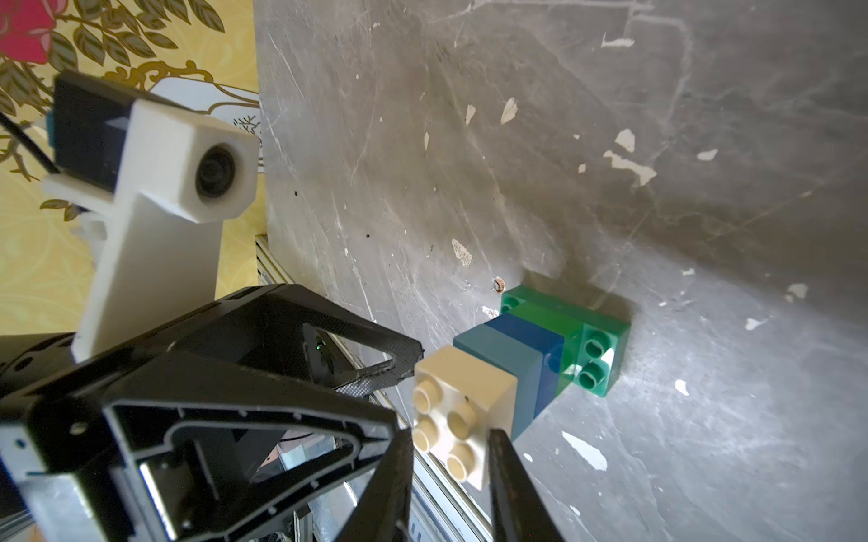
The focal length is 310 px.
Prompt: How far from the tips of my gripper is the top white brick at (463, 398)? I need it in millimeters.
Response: 14

